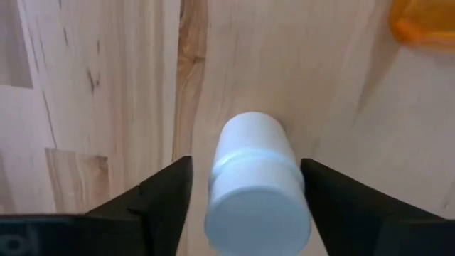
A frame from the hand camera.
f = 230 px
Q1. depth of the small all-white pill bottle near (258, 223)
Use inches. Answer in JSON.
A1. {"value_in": 3}

